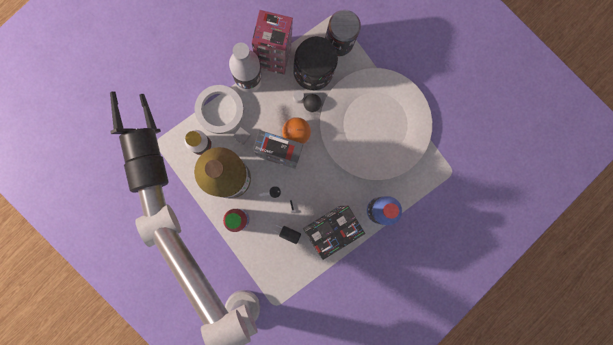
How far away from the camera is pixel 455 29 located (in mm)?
1286

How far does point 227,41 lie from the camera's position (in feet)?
4.138

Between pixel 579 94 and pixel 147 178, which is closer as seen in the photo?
pixel 147 178

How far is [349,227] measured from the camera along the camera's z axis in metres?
1.084

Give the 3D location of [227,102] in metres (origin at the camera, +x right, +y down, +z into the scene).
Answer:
(-0.175, -0.155, 1.253)

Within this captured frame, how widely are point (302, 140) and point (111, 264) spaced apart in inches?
19.22

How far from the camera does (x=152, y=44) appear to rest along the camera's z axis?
1.254 metres

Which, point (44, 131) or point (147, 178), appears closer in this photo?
point (147, 178)

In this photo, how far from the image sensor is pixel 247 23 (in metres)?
1.266

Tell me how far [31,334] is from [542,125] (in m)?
1.624

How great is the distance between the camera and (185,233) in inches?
48.48

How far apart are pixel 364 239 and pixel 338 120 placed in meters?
0.270

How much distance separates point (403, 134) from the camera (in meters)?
1.261

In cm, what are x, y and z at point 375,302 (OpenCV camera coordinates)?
(15.0, 28.5, 124.0)

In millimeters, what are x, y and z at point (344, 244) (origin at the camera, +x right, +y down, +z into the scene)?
(72, 138, 1081)

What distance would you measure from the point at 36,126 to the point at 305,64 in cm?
60.4

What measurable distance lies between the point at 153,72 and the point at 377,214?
58.0 cm

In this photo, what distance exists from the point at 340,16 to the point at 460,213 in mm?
503

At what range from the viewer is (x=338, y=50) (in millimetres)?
1224

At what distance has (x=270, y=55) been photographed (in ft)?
3.684
